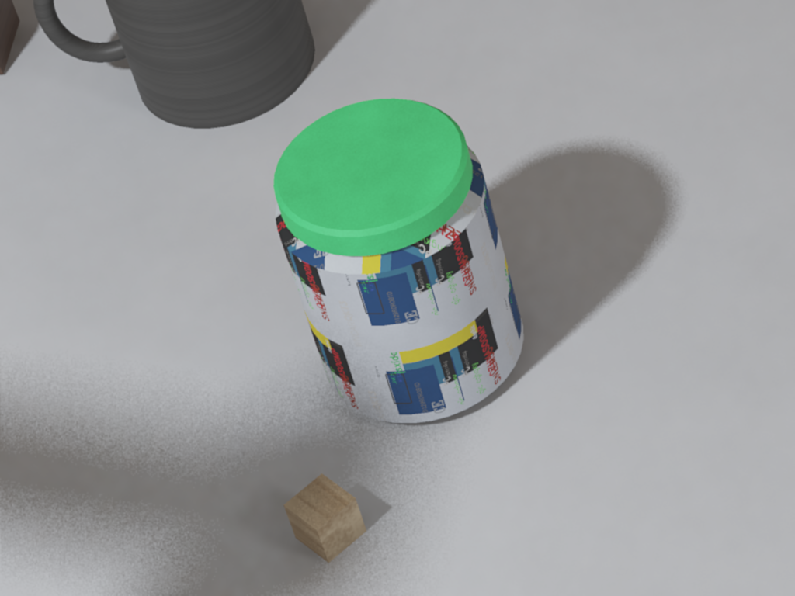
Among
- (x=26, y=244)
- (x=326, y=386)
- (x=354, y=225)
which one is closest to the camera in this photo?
(x=354, y=225)

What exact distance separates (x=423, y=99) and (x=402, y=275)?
0.763 ft

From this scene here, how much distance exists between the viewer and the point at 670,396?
124.8 cm

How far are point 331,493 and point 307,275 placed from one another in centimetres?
9.1

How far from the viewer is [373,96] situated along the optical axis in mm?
1423

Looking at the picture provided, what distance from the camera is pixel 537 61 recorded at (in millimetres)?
1415

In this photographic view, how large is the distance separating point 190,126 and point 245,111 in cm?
2.9

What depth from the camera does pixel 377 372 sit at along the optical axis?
124.0cm

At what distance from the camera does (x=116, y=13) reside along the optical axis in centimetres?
140.3

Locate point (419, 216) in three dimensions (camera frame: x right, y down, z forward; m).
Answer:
(0.009, -0.033, 1.186)

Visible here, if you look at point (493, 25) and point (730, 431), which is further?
point (493, 25)

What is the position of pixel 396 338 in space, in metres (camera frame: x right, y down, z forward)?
(0.000, 0.017, 1.223)

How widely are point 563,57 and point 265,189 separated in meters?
0.157

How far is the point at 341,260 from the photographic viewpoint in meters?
1.199

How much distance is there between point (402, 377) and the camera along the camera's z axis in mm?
1240

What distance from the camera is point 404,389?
1.245m

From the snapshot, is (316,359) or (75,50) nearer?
(316,359)
